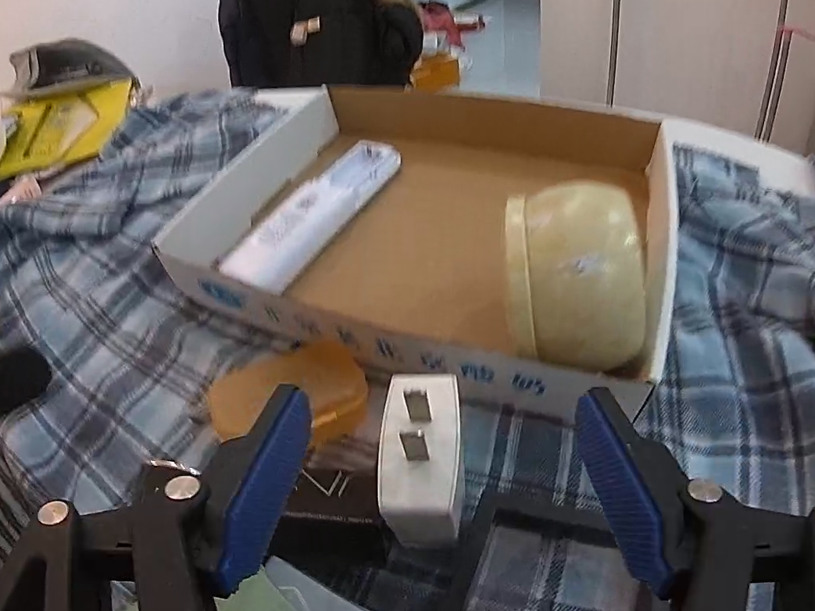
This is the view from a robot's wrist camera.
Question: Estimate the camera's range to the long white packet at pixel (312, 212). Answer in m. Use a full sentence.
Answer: Along the camera's viewing axis, the long white packet at pixel (312, 212) is 0.261 m out.

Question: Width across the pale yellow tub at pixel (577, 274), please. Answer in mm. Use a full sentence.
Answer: The estimated width of the pale yellow tub at pixel (577, 274) is 46 mm.

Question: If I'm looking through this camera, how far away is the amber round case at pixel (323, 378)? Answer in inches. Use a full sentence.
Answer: Along the camera's viewing axis, the amber round case at pixel (323, 378) is 6.9 in out.

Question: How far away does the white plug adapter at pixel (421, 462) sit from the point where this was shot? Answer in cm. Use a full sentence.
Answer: In this image, the depth of the white plug adapter at pixel (421, 462) is roughly 12.5 cm.

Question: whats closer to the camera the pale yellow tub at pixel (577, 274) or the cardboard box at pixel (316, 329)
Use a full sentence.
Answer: Of the pale yellow tub at pixel (577, 274) and the cardboard box at pixel (316, 329), the lower depth value goes to the pale yellow tub.

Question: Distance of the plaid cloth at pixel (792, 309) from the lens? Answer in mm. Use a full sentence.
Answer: The depth of the plaid cloth at pixel (792, 309) is 183 mm.

